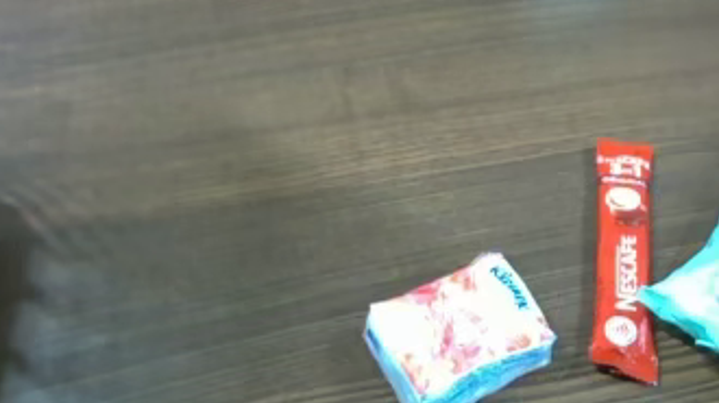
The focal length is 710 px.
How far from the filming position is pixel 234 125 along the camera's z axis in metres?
0.431

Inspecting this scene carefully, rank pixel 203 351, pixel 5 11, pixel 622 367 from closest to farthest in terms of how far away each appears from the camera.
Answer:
pixel 622 367 → pixel 203 351 → pixel 5 11

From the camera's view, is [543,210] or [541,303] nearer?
[541,303]

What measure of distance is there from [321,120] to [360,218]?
0.080 metres

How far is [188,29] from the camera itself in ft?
1.618

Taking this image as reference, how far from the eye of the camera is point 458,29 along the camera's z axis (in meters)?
0.487

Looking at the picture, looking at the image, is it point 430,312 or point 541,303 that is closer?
point 430,312

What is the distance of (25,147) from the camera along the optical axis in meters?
0.425

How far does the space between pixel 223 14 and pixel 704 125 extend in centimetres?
32.5

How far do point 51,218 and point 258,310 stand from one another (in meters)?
0.126

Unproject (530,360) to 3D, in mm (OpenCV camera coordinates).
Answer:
(75, 69, 298)

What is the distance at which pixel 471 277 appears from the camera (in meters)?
0.314

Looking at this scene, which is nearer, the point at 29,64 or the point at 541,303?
the point at 541,303

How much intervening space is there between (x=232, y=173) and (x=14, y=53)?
180 mm

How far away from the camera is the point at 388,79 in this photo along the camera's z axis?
0.455m

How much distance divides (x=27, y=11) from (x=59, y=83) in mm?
83

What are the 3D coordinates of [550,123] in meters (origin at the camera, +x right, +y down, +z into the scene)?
(0.117, -0.048, 0.425)

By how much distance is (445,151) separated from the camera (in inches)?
16.16

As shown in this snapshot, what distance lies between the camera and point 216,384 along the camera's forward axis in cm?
32.1

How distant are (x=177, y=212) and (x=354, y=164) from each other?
9.8 centimetres

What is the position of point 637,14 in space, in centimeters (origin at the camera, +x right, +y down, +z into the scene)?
(19.9, -13.5, 49.5)

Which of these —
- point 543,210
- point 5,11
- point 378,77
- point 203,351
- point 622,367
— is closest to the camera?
point 622,367

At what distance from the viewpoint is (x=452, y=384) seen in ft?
0.934
